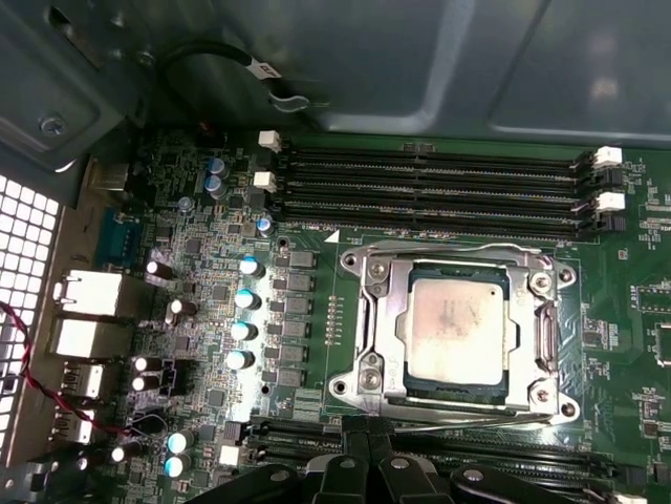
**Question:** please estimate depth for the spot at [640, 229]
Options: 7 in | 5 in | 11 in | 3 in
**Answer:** 7 in

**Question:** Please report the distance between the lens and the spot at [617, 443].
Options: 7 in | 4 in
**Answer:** 7 in

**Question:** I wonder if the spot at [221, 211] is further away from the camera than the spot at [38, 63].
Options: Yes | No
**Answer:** Yes

